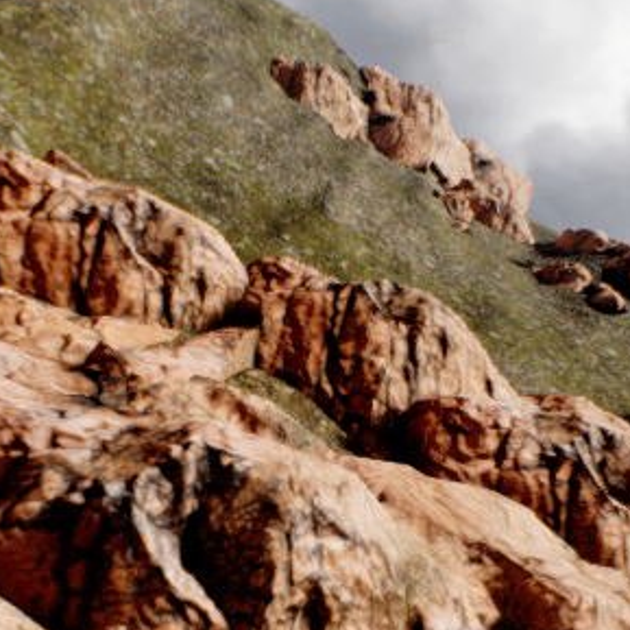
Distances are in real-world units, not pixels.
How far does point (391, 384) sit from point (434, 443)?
5.46 metres

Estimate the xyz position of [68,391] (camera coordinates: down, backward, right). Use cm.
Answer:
(365, -3249, -1138)

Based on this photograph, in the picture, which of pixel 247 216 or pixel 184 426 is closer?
pixel 184 426

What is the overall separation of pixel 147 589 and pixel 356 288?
30184 mm

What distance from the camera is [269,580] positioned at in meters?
19.5

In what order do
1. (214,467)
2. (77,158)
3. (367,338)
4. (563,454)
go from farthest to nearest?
(77,158) → (367,338) → (563,454) → (214,467)

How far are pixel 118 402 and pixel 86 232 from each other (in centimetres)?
1549

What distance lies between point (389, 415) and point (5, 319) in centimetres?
2134

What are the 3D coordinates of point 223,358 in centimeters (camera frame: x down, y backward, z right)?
(272, -4121, -532)

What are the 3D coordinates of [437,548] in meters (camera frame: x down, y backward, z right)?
(10.15, -28.99, 5.35)

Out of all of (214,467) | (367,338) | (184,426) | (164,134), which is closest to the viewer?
(214,467)

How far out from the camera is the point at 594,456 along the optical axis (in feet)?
123

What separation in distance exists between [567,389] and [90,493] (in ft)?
156

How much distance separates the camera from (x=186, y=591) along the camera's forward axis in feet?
62.4

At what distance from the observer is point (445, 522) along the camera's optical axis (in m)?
30.5

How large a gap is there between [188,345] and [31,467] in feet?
67.0

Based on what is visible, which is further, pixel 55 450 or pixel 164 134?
pixel 164 134

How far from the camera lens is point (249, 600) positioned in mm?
19046

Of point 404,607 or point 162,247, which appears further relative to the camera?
point 162,247

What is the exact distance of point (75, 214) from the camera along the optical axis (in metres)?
43.6

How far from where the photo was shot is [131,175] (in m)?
67.4

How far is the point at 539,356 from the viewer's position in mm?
62374

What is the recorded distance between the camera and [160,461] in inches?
836
